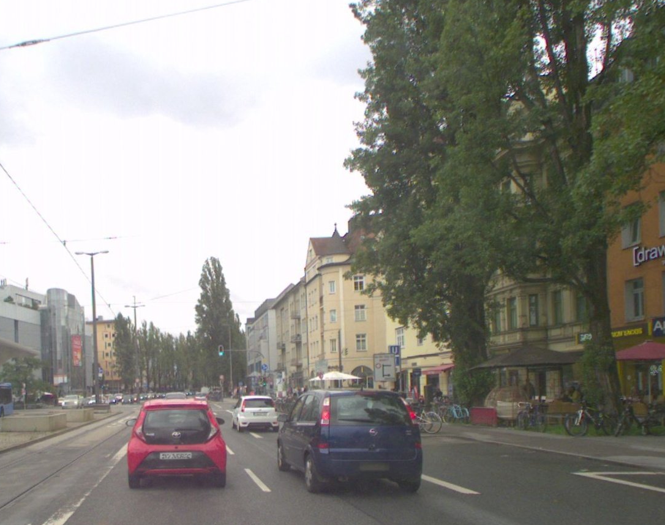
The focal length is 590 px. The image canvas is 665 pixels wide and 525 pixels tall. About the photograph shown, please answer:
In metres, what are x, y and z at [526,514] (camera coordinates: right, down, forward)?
(2.30, 3.07, 7.73)

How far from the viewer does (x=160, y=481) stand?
929cm

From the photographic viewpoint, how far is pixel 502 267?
20.9 m

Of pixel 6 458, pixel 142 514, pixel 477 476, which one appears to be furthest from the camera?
pixel 6 458

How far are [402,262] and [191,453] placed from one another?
64.7ft

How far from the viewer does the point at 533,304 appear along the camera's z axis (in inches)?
1462

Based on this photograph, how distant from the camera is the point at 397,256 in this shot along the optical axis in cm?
2779

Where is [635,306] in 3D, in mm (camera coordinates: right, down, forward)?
(12894, 2410, 31509)

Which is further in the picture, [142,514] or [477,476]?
[477,476]

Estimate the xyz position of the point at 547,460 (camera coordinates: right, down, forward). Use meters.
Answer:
(4.43, 4.28, 13.89)

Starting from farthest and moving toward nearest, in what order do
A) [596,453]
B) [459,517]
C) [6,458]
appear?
[596,453], [6,458], [459,517]

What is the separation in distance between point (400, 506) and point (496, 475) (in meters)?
3.88

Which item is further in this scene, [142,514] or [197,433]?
[197,433]

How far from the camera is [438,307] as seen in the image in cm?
2843

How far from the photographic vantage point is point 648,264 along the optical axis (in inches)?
1211

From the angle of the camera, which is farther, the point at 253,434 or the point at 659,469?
the point at 253,434

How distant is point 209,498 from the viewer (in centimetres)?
790

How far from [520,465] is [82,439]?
43.5 feet

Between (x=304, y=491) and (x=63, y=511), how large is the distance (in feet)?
11.9

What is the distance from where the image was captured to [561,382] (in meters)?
35.4

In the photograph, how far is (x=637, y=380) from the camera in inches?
1237

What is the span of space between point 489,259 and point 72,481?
14129 millimetres

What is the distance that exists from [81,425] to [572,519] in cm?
2399
